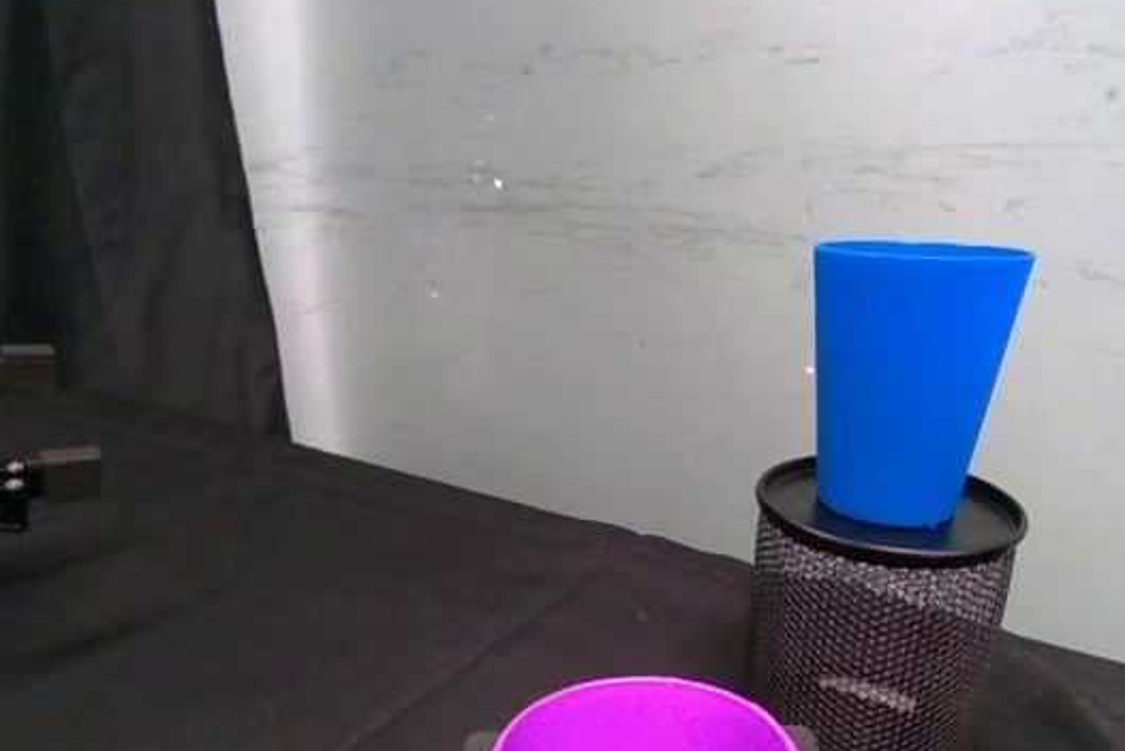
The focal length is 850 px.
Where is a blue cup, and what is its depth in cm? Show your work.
Location: (914, 315)
Edges: (817, 381), (990, 387)
Apparent size = sqrt((990 - 817)^2 + (387 - 381)^2) = 173 px
Physical size ≈ 4.9 cm
Distance from the camera = focal length * physical size / apparent size = 850 * 4.9 / 173 = 24.1 cm
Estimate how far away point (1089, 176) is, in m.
0.553
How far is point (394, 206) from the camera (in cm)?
86.6
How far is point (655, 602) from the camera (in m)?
0.405
